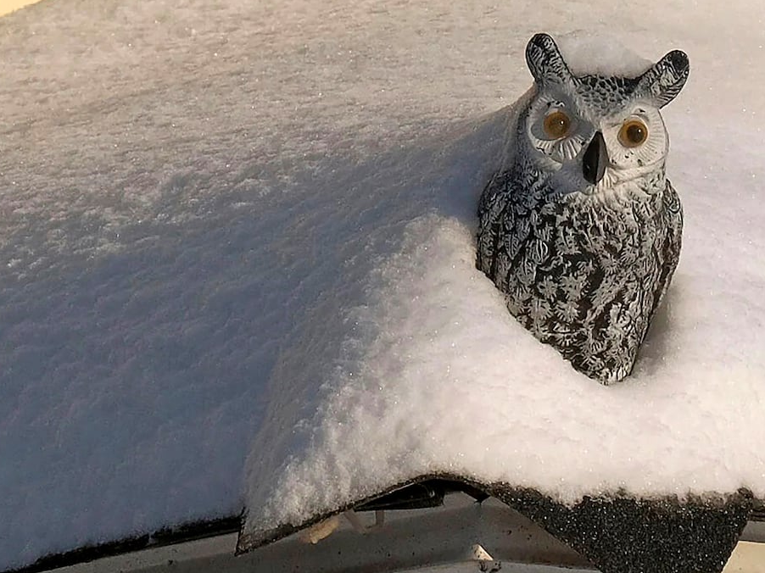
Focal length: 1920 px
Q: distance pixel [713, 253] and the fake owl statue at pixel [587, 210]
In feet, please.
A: 0.8 feet
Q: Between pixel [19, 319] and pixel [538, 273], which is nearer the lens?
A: pixel [538, 273]
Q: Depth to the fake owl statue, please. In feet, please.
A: 5.4 feet
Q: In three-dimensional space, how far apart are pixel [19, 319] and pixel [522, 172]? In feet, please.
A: 1.9 feet
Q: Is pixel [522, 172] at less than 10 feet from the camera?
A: yep
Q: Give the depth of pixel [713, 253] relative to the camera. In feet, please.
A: 6.2 feet
